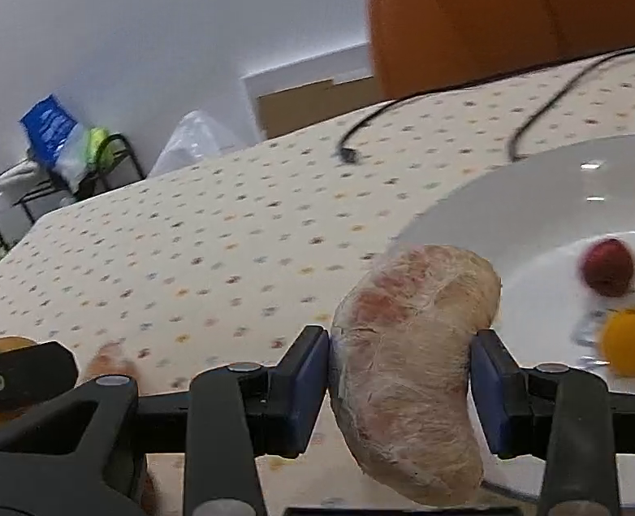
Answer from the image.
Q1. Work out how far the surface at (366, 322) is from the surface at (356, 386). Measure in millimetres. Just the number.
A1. 15

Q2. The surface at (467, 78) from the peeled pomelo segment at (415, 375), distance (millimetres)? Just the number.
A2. 505

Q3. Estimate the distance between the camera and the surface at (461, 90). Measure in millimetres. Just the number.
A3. 495

